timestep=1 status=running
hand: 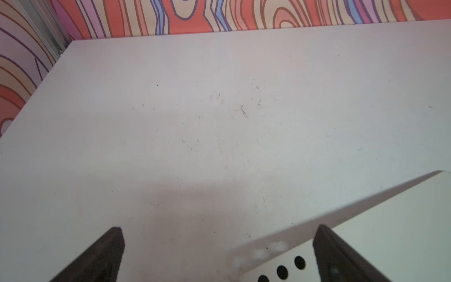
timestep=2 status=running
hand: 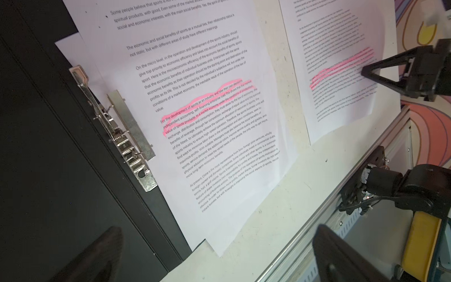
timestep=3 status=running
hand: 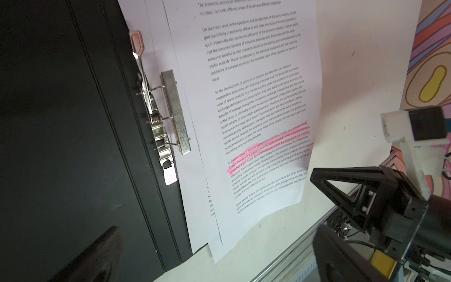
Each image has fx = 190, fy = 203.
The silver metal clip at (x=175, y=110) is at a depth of one hundred sixty millimetres.
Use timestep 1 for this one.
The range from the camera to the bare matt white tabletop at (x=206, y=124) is two hundred thirty-eight millimetres.
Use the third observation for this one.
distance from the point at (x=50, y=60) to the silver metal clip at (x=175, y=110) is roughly ninety millimetres
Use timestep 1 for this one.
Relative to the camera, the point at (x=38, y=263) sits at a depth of one hundred fifty-two millimetres.
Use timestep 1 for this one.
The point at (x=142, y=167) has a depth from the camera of two hundred two millimetres.
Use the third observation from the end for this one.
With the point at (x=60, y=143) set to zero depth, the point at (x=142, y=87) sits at fifty-eight millimetres.
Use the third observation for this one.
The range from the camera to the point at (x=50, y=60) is one hundred nineteen millimetres.
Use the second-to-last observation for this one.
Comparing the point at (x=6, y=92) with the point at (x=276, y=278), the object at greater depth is the point at (x=276, y=278).
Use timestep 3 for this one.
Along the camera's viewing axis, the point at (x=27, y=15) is one hundred eight millimetres out.
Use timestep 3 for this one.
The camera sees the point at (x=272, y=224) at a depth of three hundred forty-one millimetres.
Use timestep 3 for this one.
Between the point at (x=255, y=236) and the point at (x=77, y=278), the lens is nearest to the point at (x=77, y=278).
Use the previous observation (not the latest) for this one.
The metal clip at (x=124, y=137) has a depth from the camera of one hundred ninety-one millimetres.
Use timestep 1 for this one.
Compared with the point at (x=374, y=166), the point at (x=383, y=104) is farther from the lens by fifty-two millimetres.
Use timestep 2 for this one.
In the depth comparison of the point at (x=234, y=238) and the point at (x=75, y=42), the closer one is the point at (x=75, y=42).
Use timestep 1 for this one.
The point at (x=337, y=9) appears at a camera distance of four hundred four millimetres.
